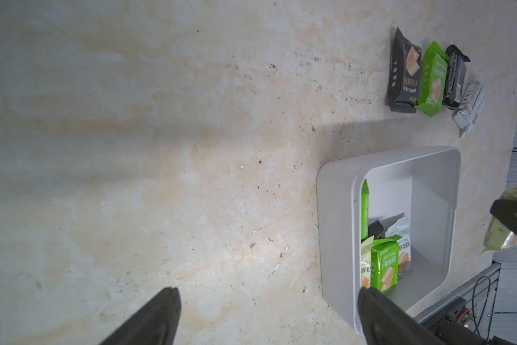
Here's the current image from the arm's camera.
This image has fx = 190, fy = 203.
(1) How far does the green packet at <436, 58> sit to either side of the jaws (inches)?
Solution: 9.5 in right
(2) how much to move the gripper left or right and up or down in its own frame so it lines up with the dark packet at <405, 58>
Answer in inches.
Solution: 7.1 in right, 4.1 in up
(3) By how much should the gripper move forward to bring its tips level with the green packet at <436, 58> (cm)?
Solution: 24.2 cm
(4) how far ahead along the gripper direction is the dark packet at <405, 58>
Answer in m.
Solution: 0.214 m
